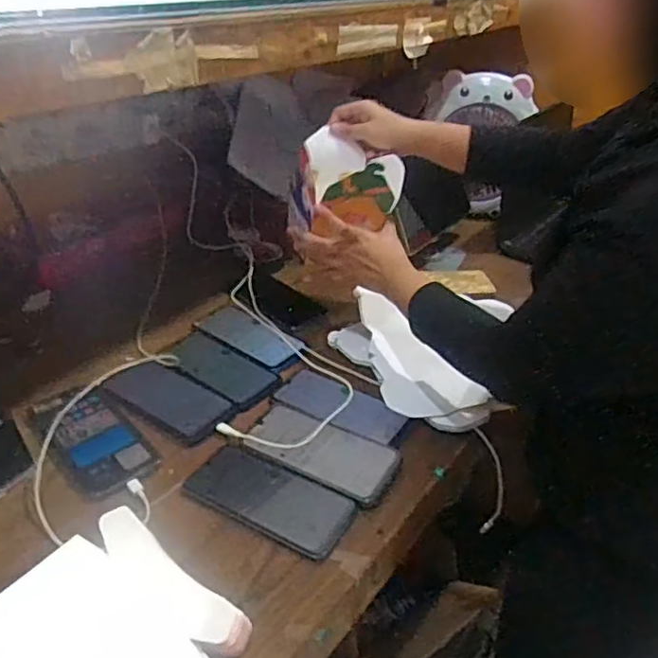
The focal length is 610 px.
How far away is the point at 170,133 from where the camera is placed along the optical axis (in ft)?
3.135

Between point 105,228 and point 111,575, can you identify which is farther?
point 105,228

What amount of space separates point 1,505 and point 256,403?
0.270 metres

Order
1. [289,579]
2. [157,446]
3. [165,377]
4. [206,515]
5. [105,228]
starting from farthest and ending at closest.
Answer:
[105,228] > [165,377] > [157,446] > [206,515] > [289,579]

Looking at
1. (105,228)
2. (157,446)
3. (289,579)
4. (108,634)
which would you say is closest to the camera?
(108,634)

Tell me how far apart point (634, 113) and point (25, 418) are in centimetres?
85.8

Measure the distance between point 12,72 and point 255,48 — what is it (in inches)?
10.67

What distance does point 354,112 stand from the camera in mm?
787

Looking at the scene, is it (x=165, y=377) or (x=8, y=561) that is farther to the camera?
(x=165, y=377)

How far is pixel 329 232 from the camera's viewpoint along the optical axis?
73.1 centimetres

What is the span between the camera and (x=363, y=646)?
3.193 ft

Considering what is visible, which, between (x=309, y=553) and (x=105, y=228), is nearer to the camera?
(x=309, y=553)

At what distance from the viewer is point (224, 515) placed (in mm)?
597

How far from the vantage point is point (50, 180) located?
2.929 feet

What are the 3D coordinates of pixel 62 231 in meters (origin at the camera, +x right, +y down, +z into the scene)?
(-0.385, -0.141, 0.905)

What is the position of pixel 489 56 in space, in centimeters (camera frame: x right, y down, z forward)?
(29.7, -50.1, 111.0)

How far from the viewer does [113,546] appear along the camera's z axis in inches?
21.03

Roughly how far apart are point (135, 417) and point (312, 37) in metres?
0.490

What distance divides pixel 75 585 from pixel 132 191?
60.8 centimetres

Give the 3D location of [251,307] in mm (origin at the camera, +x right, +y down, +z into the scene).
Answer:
(-110, -31, 881)

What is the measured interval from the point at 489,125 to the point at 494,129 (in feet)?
0.042

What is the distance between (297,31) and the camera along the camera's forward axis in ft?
2.327

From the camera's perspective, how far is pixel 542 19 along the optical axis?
3.451ft
